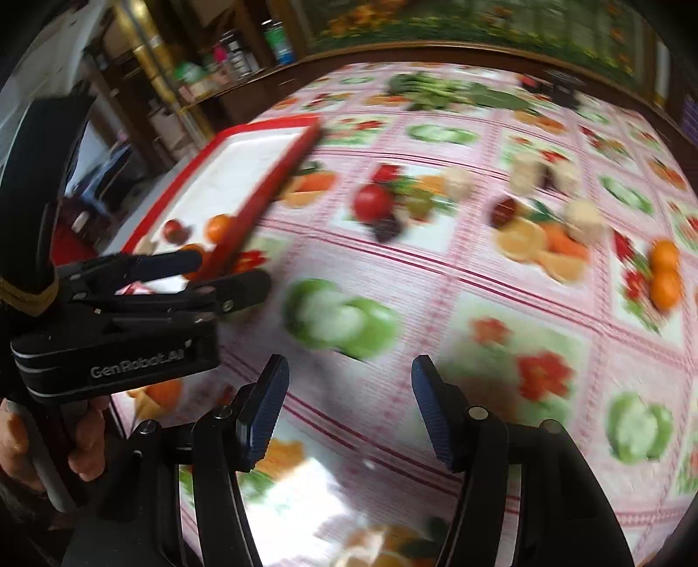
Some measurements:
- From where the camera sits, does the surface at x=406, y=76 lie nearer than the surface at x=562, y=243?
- no
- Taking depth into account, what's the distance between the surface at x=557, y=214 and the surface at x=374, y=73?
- About 20.6 inches, straight-line.
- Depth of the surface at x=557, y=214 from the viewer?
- About 6.7 inches from the camera.
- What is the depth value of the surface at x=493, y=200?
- 7.6 inches from the camera.
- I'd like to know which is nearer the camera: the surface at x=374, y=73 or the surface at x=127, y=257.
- The surface at x=127, y=257.
